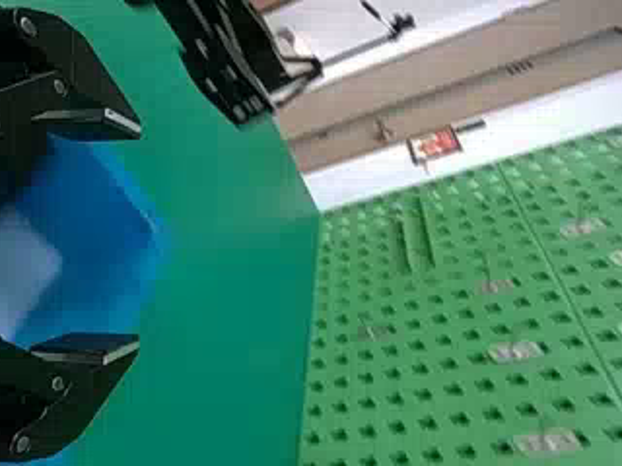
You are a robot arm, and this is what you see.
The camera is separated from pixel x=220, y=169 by 82.5 cm.
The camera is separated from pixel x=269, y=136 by 113.1 cm.
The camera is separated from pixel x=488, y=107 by 157.1 cm.
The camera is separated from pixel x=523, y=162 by 105.0 cm.
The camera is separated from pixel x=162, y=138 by 69.1 cm.
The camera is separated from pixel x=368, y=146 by 172.0 cm.
